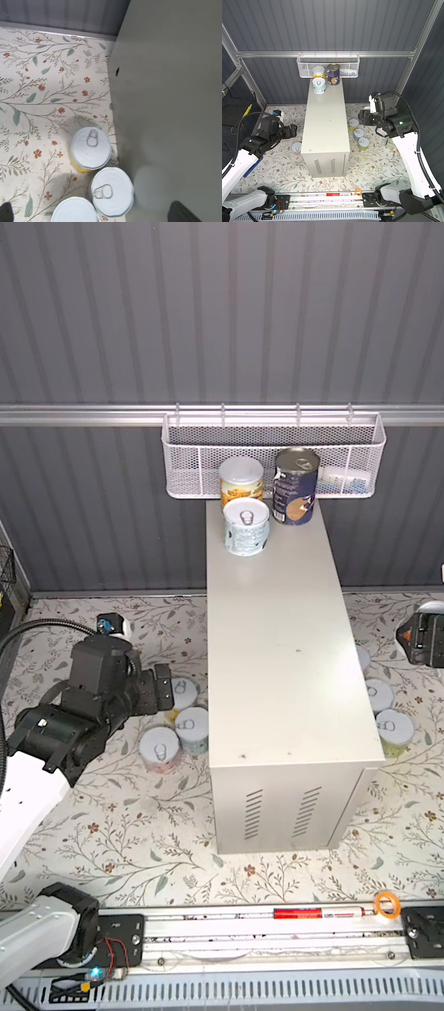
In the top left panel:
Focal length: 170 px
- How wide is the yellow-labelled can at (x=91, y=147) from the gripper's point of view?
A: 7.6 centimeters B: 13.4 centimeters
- A: 7.6 centimeters
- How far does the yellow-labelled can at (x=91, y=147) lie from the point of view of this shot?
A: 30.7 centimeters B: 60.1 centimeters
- A: 30.7 centimeters
